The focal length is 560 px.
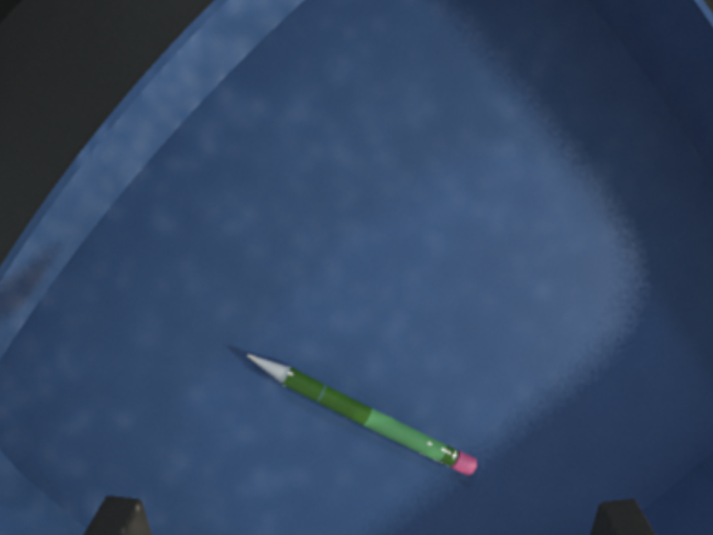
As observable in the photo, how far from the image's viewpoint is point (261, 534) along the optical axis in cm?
22.5

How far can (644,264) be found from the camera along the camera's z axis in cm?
19.4

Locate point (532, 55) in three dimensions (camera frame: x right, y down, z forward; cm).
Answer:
(5.9, -7.3, 17.6)

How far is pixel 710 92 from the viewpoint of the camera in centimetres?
14.5

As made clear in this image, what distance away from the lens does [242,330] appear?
0.20m

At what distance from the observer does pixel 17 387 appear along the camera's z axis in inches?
8.22

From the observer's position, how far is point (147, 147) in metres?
0.17

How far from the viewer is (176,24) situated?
0.18 m

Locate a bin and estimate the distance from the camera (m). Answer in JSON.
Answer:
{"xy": [437, 259], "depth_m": 0.194}

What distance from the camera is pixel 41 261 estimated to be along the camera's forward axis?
16.2 centimetres

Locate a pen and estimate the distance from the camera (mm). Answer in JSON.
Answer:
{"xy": [367, 416], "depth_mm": 202}

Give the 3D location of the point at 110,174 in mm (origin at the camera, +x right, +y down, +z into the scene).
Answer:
(-75, -29, 160)
